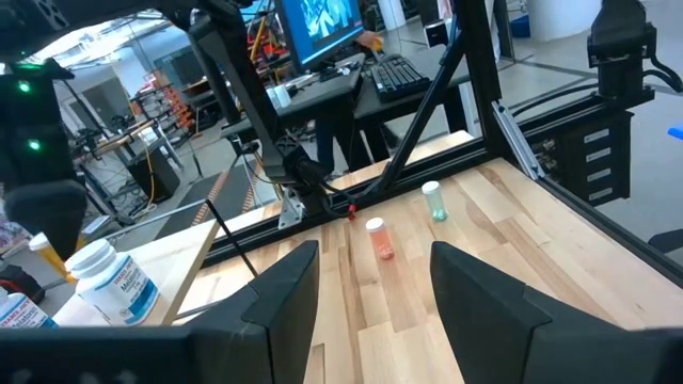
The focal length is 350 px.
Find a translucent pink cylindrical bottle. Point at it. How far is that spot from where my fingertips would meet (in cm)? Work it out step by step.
Where the fingertips would meet: at (376, 255), depth ≈ 11.0 cm
Translucent pink cylindrical bottle: at (376, 227), depth ≈ 49.2 cm
Forward = object depth − fingertip depth = 49.2 − 11.0 = 38.2 cm
Right of the fingertips ≈ 3.5 cm
Down from the fingertips ≈ 2.7 cm
Total distance = √(forward² + right² + down²) = √(38.2² + 3.5² + 2.7²) = 38.5 cm
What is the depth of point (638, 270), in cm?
34.9
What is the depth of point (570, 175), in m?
0.655
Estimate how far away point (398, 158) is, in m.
0.633
